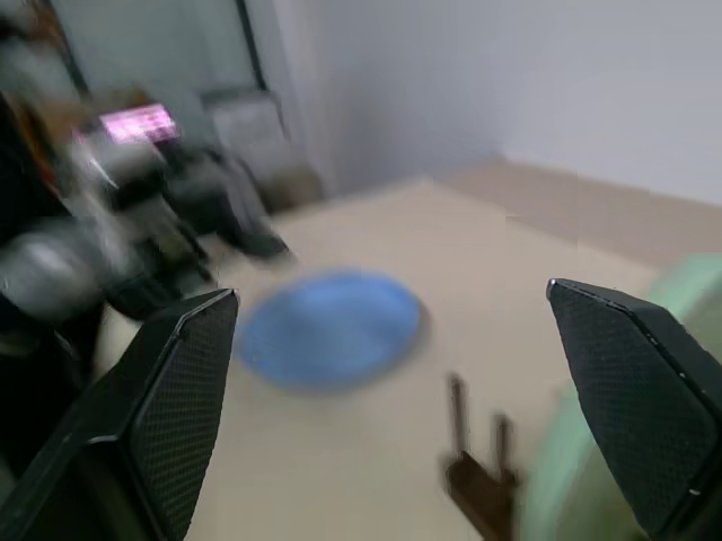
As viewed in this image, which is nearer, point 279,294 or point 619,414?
point 619,414

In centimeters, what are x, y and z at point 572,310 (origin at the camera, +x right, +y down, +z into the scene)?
(4.6, 0.9, 9.3)

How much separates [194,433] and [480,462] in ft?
0.884

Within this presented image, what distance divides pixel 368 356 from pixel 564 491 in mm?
280

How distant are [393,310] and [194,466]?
0.396 metres

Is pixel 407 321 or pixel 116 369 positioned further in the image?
pixel 407 321

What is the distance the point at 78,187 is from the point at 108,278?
0.060 meters

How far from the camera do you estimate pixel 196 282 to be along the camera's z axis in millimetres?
312

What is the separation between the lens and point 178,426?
2.70 inches

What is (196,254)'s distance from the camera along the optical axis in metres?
0.312

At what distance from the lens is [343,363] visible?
0.402m

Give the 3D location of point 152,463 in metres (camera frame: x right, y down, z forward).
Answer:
(-0.028, 0.027, 0.061)

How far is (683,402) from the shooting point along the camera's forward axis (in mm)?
62

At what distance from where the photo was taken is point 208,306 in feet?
0.275

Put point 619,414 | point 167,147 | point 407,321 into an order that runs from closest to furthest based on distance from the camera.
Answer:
point 619,414 < point 167,147 < point 407,321

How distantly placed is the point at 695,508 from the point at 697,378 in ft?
0.059

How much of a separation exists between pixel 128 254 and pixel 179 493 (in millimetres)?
258

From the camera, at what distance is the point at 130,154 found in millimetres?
279

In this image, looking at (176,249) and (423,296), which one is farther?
(423,296)

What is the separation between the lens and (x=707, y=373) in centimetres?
6.2

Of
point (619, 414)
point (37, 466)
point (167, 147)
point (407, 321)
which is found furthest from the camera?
point (407, 321)

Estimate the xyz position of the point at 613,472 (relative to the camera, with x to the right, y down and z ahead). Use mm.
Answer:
(46, 37, 79)

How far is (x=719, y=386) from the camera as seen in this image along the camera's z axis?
6.0cm
